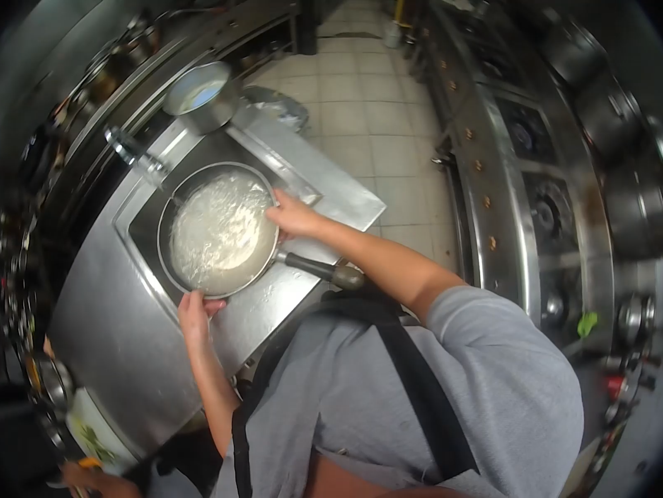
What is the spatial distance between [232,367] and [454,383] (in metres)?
0.496

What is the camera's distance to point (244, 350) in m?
0.498

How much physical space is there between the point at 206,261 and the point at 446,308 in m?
0.478

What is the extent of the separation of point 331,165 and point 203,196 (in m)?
0.310

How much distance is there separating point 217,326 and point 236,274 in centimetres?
13.0

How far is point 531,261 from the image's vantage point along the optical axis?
2.117ft

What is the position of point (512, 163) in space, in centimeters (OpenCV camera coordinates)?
(63.9, -30.2, 70.0)

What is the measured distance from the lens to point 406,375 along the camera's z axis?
0.185m

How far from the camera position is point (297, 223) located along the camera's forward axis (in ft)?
1.436

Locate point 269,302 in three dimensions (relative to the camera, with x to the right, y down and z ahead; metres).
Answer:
(-0.131, 0.113, 0.519)

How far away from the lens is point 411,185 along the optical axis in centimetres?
146.3

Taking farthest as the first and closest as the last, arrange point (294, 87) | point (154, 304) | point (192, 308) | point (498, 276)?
point (294, 87)
point (498, 276)
point (154, 304)
point (192, 308)

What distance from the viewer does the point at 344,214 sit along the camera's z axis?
546 mm

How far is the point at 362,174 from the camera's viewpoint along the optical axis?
1.482 meters

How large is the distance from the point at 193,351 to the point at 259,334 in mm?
159

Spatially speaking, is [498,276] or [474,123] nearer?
[498,276]

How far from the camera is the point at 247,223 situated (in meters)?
0.534

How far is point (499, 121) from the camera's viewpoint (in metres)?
0.730

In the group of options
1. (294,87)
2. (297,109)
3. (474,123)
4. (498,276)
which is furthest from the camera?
(294,87)

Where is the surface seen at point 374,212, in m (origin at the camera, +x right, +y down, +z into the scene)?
(0.095, -0.081, 0.554)

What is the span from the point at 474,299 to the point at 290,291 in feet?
1.220

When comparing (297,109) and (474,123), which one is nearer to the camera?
(474,123)

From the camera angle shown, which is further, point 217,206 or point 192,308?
point 217,206
